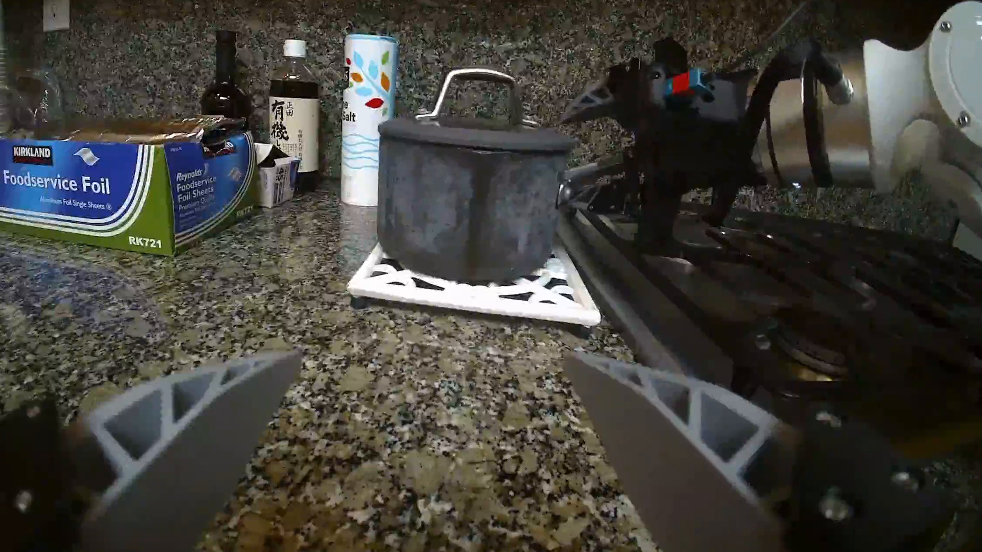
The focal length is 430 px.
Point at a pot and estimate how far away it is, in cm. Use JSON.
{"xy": [467, 184], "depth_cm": 28.5}
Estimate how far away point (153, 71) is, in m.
0.651
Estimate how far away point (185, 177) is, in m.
0.348
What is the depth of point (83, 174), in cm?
33.5
